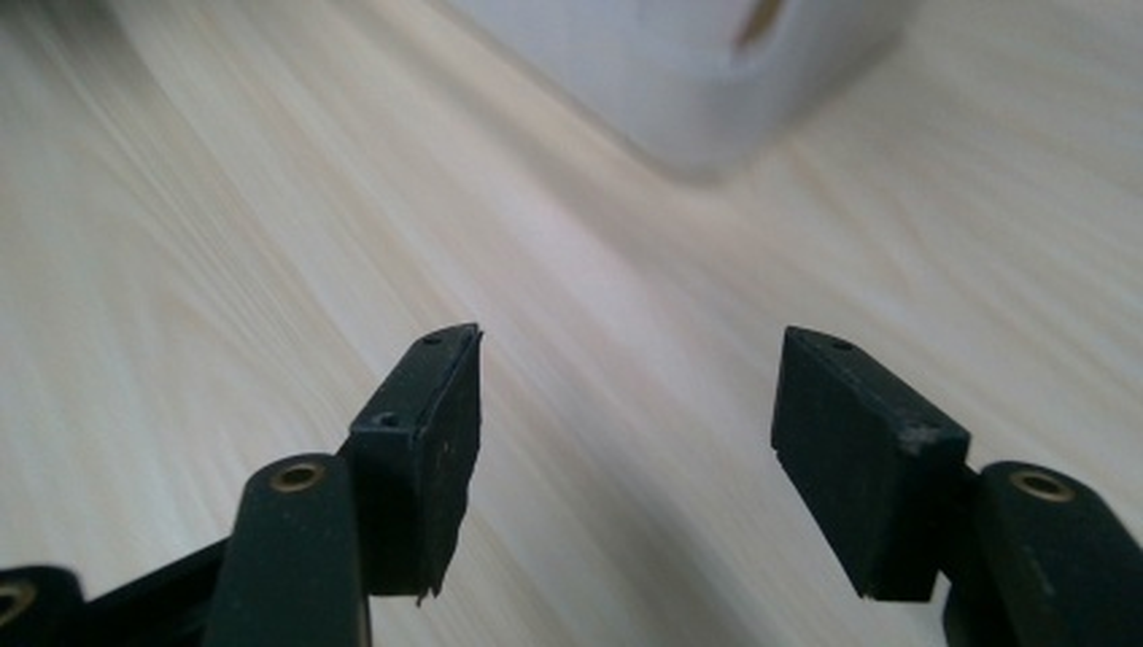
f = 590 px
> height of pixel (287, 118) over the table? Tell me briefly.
It's 0.0 in up.
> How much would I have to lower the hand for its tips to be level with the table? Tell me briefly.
I'd estimate 1.8 in.
